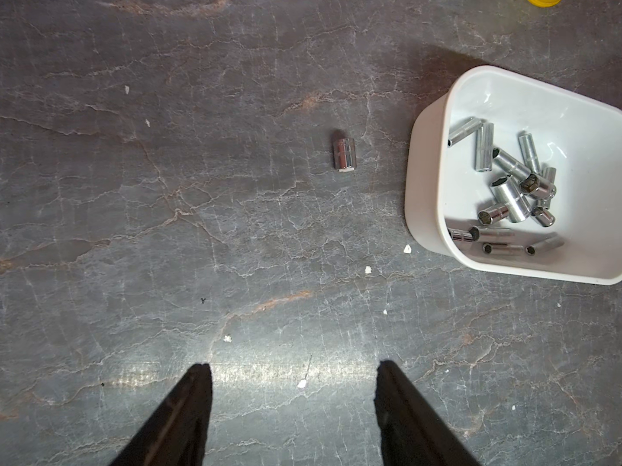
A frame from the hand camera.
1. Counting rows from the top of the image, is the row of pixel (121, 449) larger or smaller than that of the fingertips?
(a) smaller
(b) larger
(b)
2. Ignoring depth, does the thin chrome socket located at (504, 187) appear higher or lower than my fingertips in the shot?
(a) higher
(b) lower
(a)
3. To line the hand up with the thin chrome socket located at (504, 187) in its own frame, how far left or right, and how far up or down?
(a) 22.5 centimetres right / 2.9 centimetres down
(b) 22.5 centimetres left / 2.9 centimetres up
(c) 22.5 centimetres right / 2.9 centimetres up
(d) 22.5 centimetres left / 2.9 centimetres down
(a)
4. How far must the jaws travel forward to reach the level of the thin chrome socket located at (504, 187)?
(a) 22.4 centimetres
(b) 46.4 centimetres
(a)
